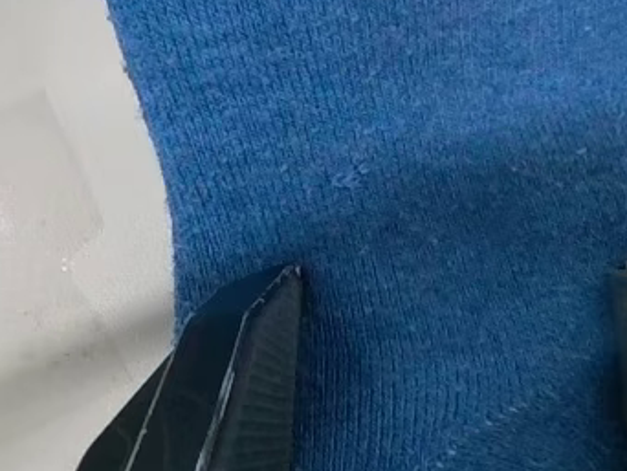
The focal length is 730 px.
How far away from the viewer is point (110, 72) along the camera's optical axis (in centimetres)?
11.2

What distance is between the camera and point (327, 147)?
0.328ft

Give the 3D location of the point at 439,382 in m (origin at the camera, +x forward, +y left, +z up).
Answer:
(0.092, -0.016, -0.019)

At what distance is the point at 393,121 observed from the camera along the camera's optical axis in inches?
3.92

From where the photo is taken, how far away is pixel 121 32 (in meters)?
0.107

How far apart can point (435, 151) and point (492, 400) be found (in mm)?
34

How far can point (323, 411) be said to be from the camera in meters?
0.093

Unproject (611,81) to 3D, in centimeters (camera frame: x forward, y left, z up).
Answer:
(9.9, -4.2, 2.2)

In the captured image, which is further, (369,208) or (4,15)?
(4,15)

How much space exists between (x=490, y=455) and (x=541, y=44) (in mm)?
57

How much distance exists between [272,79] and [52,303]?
4.4cm

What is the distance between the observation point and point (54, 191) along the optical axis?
111 millimetres

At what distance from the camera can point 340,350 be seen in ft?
0.313

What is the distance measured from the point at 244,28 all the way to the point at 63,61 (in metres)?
0.032

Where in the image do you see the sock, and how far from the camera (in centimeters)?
(400, 107), 10.0 centimeters

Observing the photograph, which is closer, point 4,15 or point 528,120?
point 528,120

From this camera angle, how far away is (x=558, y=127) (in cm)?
9.7
